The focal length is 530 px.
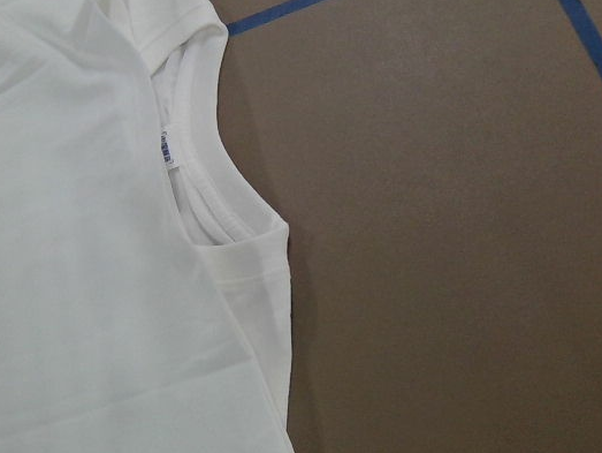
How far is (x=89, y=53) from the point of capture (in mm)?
366

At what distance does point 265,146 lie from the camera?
1.035ft

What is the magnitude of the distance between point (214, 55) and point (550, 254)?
9.02 inches

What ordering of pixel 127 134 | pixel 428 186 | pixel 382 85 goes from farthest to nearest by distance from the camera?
pixel 127 134, pixel 382 85, pixel 428 186

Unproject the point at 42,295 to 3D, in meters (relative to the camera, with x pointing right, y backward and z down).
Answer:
(-0.156, -0.315, 0.042)

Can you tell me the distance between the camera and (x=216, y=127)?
12.79 inches

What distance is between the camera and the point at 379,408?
25.7 cm

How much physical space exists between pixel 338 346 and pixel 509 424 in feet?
0.278

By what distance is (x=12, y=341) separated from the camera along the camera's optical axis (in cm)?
31.0

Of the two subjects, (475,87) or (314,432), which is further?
(475,87)

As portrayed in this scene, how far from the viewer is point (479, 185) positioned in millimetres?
281

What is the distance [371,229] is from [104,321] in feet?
0.524

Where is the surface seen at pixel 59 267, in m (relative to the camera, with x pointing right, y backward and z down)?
(-0.147, -0.318, 0.025)

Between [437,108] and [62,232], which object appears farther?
[62,232]

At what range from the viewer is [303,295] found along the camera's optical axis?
11.14 inches

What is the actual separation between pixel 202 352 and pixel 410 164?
0.497ft

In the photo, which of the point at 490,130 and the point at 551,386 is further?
the point at 490,130

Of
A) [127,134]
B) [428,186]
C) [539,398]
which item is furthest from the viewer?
[127,134]

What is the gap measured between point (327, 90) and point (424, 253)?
114mm

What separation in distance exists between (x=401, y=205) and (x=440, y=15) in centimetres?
12.0

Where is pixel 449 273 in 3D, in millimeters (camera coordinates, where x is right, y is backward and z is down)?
(74, -270, 24)

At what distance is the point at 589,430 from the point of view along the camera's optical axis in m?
0.236

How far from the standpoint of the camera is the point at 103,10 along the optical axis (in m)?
0.378
